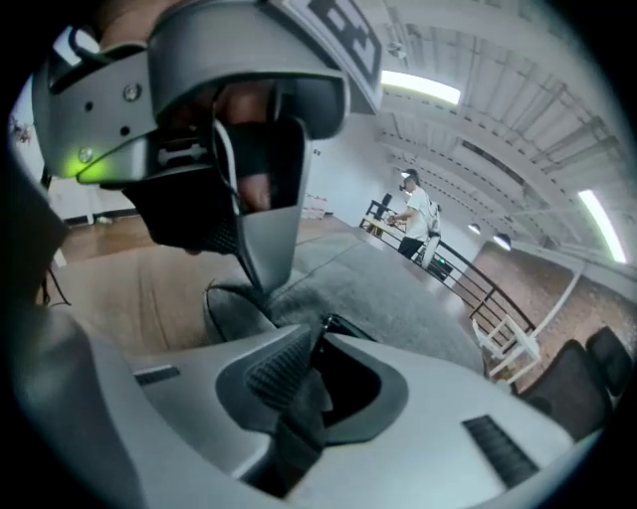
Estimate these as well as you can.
The picture puts the spot at [333, 191] at a depth of 3.48 metres.
Of the spot at [377, 133] and the spot at [355, 333], the shallower in depth is the spot at [355, 333].
The scene depth at the spot at [361, 172] is 3.88 metres.
From the lens, the spot at [335, 190] is about 3.52 metres away.
Between the spot at [186, 295] and the spot at [428, 135], the greater distance from the camera belongs to the spot at [428, 135].
As the crow flies, the spot at [377, 133] to the spot at [428, 135] is 1.46 metres.
